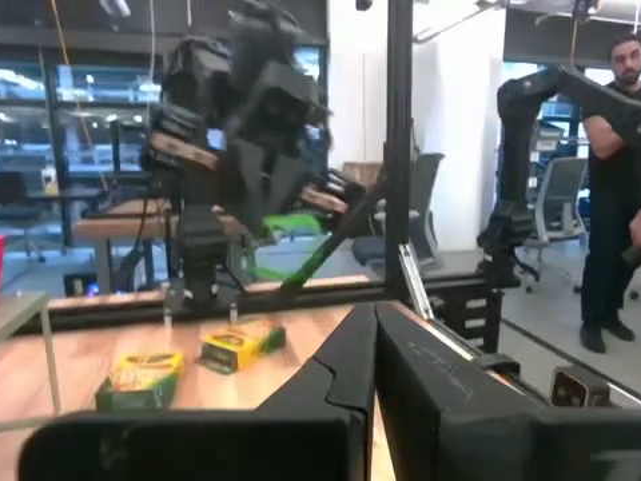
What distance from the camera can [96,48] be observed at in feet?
12.007

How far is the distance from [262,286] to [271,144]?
52.3 cm

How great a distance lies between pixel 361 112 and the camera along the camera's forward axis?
13.499ft

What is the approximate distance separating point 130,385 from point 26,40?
4.140m

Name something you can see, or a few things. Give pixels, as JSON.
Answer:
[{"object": "person", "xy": [613, 201]}]

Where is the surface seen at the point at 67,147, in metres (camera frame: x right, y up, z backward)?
(-2.132, 0.783, -3.718)

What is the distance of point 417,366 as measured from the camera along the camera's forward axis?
0.070 m

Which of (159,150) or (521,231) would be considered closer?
(159,150)

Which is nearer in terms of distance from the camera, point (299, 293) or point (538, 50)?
point (299, 293)

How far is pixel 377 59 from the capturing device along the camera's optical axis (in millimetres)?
4029

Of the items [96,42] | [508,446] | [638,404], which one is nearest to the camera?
[508,446]

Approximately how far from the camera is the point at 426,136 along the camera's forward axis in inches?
154.50

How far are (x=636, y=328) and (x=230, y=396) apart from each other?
3.333 meters

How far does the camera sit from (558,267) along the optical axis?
401.7 cm

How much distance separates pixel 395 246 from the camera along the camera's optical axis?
2.665 feet

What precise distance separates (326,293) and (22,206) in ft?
12.450

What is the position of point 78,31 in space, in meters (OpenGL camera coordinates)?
(-1.989, 1.718, -3.621)

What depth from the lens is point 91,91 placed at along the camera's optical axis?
3.702 meters
